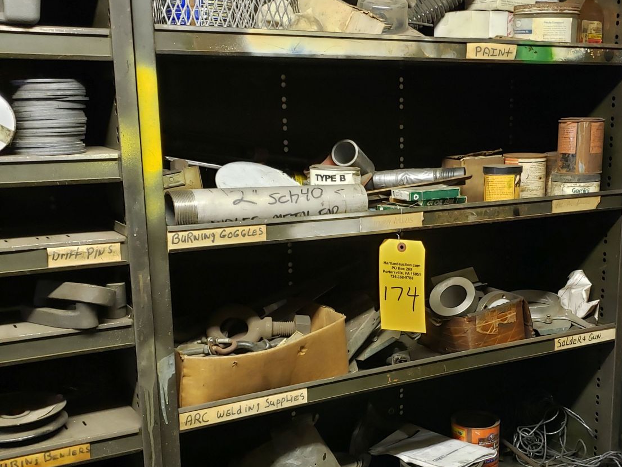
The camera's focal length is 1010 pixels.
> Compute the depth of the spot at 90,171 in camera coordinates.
1.70 m
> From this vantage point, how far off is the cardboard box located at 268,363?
1.92 m
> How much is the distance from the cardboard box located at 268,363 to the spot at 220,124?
0.57 m
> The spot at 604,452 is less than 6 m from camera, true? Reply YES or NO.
YES
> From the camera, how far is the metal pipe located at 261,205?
1.88 m
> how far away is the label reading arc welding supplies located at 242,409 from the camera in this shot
1.91 m
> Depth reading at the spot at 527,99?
2.59 m
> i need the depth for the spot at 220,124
2.17 m
